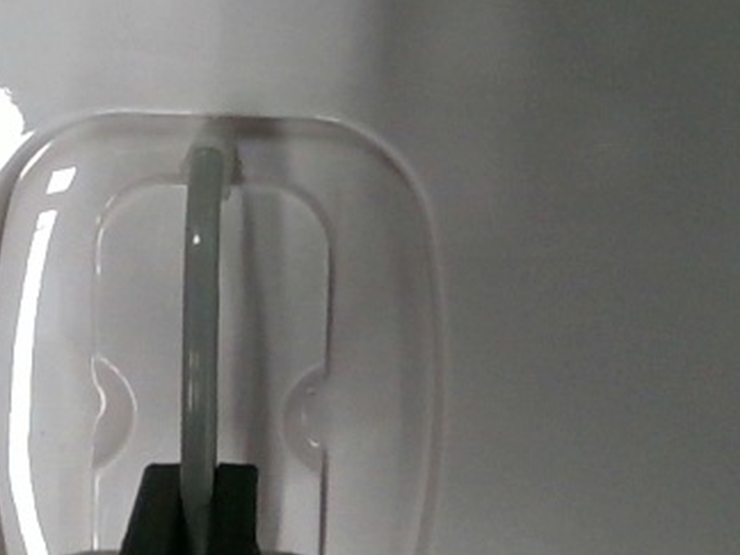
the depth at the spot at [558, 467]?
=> 21.0 cm.
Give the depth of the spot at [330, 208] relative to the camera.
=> 19.2 cm.
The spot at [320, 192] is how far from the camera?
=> 19.1 cm.
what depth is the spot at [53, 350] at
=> 19.3 cm.
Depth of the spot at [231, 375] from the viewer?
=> 19.7 cm.
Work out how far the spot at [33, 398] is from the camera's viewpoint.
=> 19.5 cm.
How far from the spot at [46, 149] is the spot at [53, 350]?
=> 4.5 cm.
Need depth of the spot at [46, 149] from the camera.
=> 18.5 cm.
